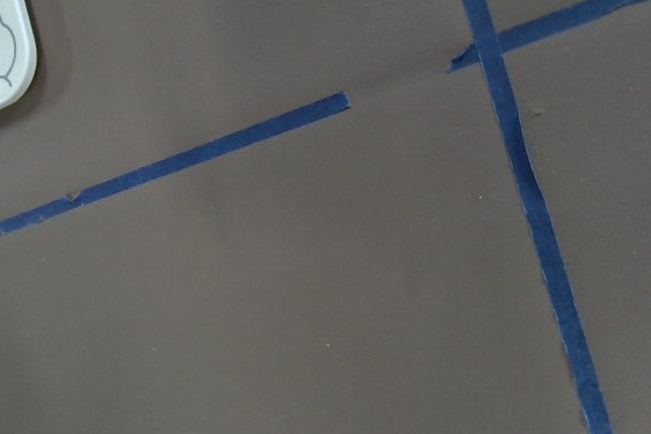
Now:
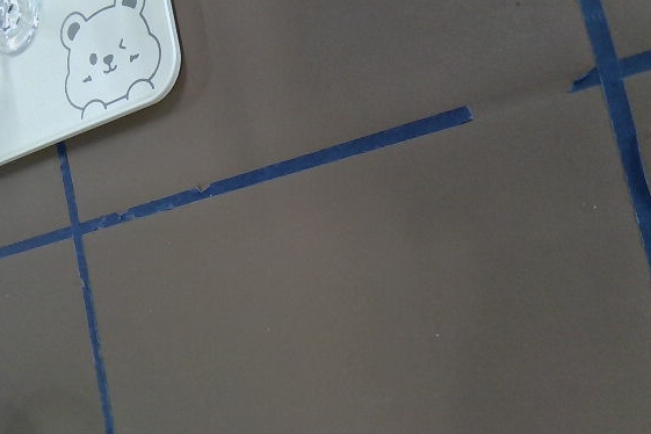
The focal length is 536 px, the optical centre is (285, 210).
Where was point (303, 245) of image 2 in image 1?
[183, 254]
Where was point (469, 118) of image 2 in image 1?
[346, 106]
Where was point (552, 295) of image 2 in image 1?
[443, 295]
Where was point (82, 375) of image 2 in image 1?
out of view
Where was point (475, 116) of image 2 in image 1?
[352, 103]
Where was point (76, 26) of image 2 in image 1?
out of view
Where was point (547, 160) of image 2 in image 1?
[429, 148]
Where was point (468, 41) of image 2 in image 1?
[340, 19]
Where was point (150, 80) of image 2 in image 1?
[6, 77]
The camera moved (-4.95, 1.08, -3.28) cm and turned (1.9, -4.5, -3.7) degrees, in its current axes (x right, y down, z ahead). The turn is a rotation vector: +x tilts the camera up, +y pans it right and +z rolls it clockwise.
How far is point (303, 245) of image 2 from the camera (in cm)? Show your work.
In image 1: (183, 254)
Lens distortion: small
Corrected for the turn = (183, 254) rotated by (-1.9, 4.5, 3.7) degrees = (223, 266)
Shift in x = 223 - 303 = -80 px
Pixels from centre = 223 - 285 = -62 px
Depth = (focal length * move right - pixels from centre * move ahead) / shift = (536 * (-4.95) - (-62) * (-3.28)) / (-80) = (-2653.2 - 203.36) / (-80) = -2856.56 / (-80) = 35.7 cm
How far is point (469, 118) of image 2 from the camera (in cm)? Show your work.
In image 1: (346, 106)
Lens distortion: small
Corrected for the turn = (346, 106) rotated by (-1.9, 4.5, 3.7) degrees = (395, 129)
Shift in x = 395 - 469 = -74 px
Pixels from centre = 395 - 285 = 110 px
Depth = (focal length * move right - pixels from centre * move ahead) / shift = (536 * (-4.95) - 110 * (-3.28)) / (-74) = (-2653.2 - (-360.8)) / (-74) = -2292.4 / (-74) = 31.0 cm
